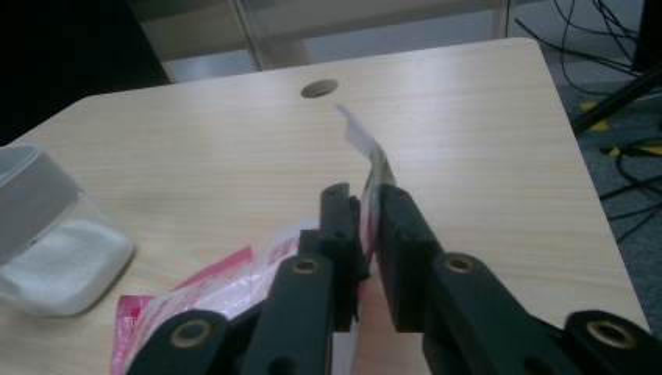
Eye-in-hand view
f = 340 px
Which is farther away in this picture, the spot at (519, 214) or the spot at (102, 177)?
spot at (102, 177)

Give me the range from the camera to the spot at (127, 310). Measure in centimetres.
20.1

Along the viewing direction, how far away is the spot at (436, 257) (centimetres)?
7.2

